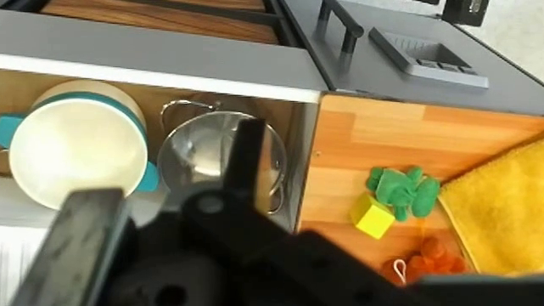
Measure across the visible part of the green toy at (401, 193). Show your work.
Physical size ≈ 6.5 cm
Endpoints: (376, 194), (438, 193)
Size in the image = √((438 - 376)² + (194 - 193)²) = 62 px
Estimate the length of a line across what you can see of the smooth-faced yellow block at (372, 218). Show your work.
Physical size ≈ 4.2 cm
Endpoints: (354, 204), (387, 229)
Size in the image = √((387 - 354)² + (229 - 204)²) = 41 px
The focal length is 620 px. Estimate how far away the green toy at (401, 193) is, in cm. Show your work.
Depth = focal length · physical size / size in the image = 620 · 6.5 / 62 = 65.0 cm
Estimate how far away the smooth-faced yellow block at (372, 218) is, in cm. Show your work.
Depth = focal length · physical size / size in the image = 620 · 4.2 / 41 = 63.5 cm
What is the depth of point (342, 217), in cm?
63.4
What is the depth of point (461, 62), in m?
0.772
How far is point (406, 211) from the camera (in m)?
0.639
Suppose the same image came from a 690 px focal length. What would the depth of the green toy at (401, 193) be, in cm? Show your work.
Depth = focal length · physical size / size in the image = 690 · 6.5 / 62 = 72.3 cm
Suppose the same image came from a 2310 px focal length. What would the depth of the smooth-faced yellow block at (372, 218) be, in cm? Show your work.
Depth = focal length · physical size / size in the image = 2310 · 4.2 / 41 = 236.6 cm
